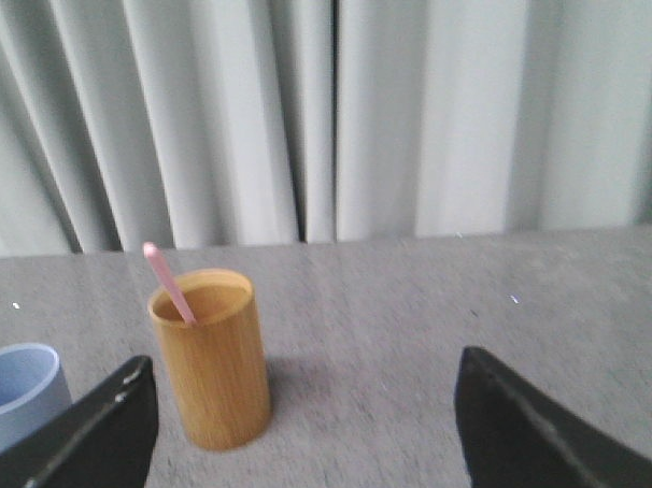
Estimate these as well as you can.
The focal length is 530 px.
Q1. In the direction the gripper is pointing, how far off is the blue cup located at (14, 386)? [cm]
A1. About 26.6cm.

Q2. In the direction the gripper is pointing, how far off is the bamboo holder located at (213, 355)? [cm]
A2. About 25.0cm.

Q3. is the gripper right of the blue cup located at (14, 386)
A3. Yes.

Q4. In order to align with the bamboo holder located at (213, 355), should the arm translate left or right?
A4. Left.

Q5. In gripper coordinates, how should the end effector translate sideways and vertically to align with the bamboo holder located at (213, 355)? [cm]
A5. Left 7.4cm and down 14.9cm.

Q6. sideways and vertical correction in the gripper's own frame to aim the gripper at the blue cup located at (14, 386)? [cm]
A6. Left 24.0cm and down 18.8cm.

